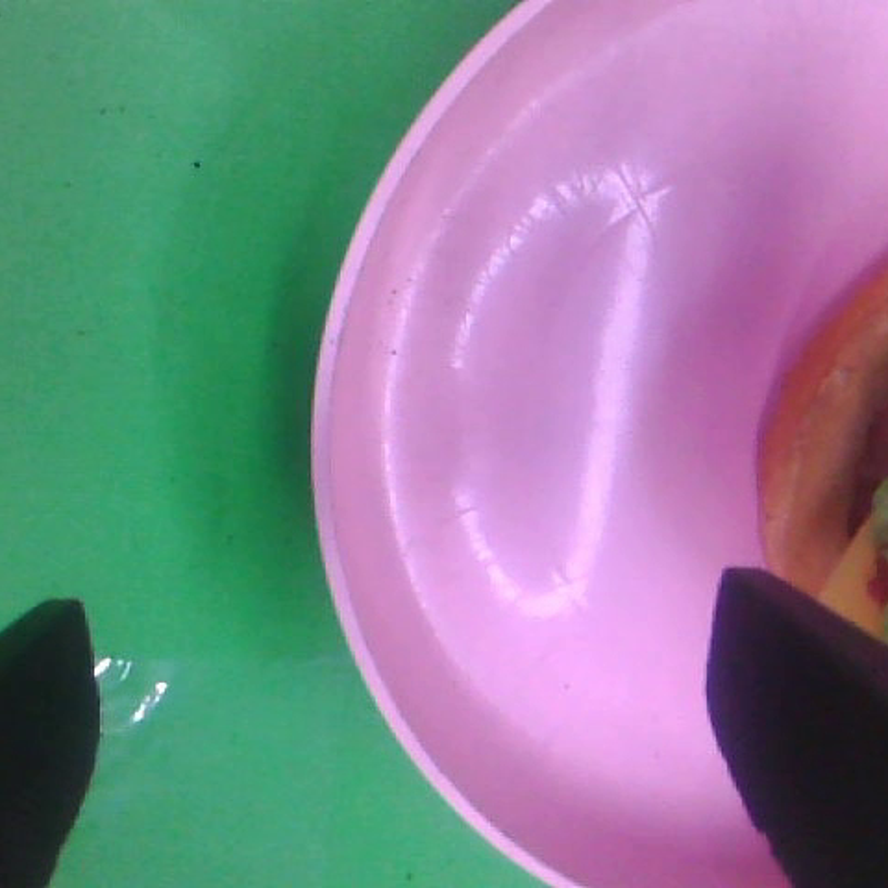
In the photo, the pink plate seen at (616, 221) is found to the right of the gripper.
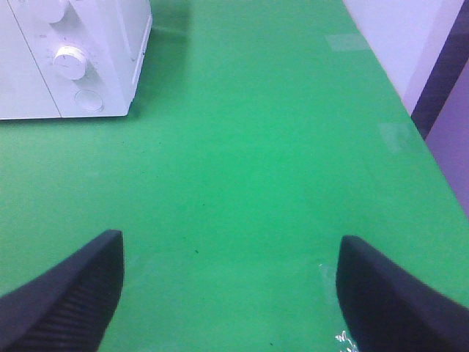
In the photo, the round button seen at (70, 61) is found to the left of the gripper.
